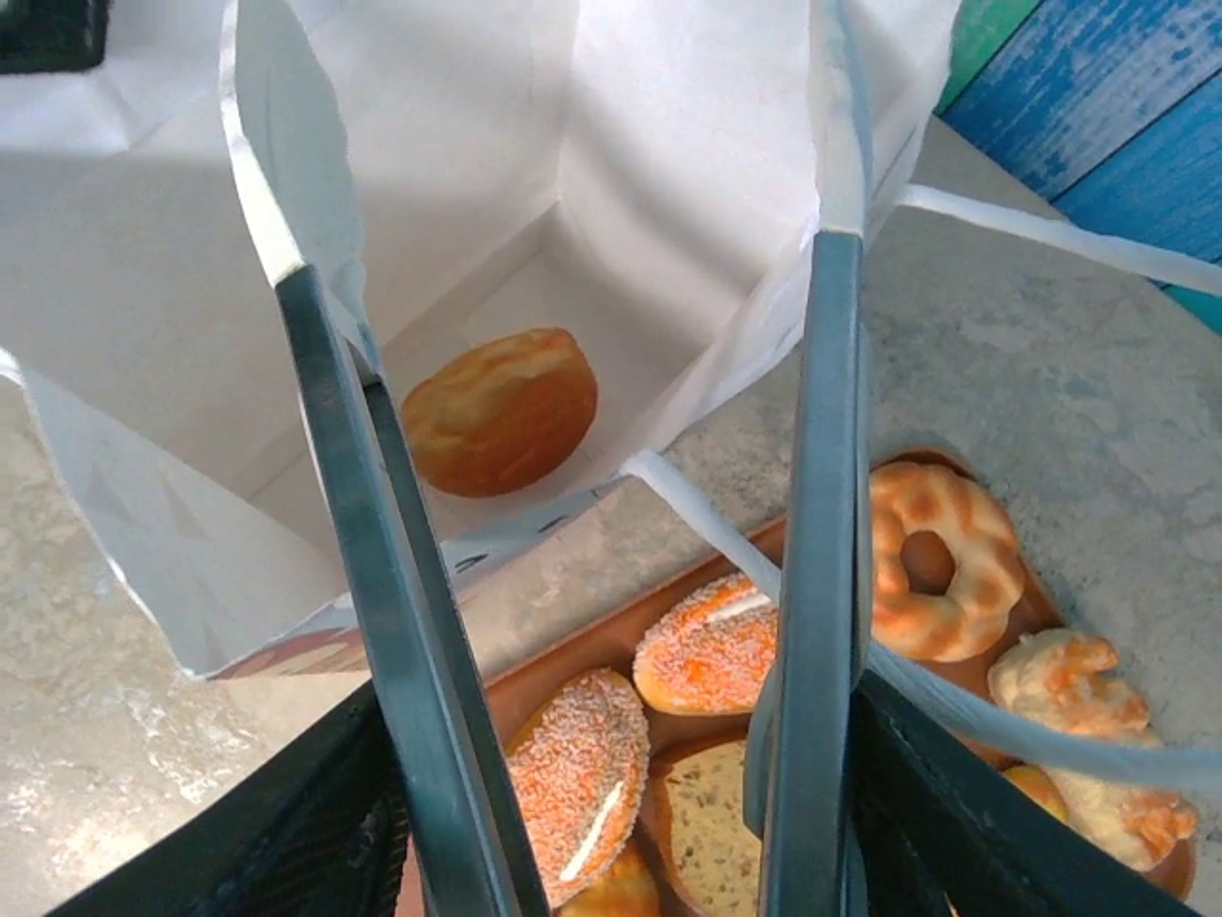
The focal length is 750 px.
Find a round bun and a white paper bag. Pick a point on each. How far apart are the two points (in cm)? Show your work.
Round bun: pixel (579, 755), depth ≈ 31.3 cm
White paper bag: pixel (592, 167), depth ≈ 32.3 cm
Gap in the image plane ≈ 25.0 cm
Depth gap = 32.3 - 31.3 = 1.0 cm
Distance = sqrt(gap in the image plane^2 + depth gap^2) = sqrt(25.0^2 + 1.0^2) = 25.0 cm
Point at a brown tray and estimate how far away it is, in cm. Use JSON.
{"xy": [608, 640], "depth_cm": 37.1}
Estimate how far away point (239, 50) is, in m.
0.14
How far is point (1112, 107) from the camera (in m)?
0.44
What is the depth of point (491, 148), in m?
0.28
